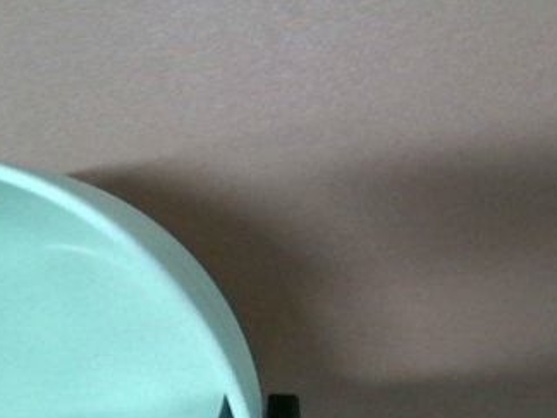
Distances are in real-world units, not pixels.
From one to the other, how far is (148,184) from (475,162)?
0.090 meters

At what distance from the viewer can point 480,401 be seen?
17.9 cm

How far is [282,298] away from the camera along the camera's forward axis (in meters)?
0.187

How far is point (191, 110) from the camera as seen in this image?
185 millimetres

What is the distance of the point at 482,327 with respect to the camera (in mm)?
176

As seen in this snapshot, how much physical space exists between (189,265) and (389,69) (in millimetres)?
71

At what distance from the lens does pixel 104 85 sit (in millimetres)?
190

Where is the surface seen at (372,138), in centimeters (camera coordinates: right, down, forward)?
(2.5, -1.9, 17.5)

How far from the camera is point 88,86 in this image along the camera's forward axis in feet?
0.626

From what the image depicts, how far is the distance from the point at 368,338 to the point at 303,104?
0.066m

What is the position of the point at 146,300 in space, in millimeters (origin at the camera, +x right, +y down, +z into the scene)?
(-36, 25, 186)

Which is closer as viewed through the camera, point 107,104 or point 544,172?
point 544,172

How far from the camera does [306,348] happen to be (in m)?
0.188

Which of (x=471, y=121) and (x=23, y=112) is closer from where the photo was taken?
(x=471, y=121)

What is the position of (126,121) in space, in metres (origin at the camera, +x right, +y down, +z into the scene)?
(-0.043, -0.025, 0.190)

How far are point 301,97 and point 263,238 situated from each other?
0.040 metres

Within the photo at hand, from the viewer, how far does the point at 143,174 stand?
191 mm

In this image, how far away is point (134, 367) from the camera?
191 mm

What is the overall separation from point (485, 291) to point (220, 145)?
8.2 cm

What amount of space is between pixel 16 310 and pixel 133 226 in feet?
0.221

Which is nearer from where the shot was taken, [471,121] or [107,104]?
[471,121]
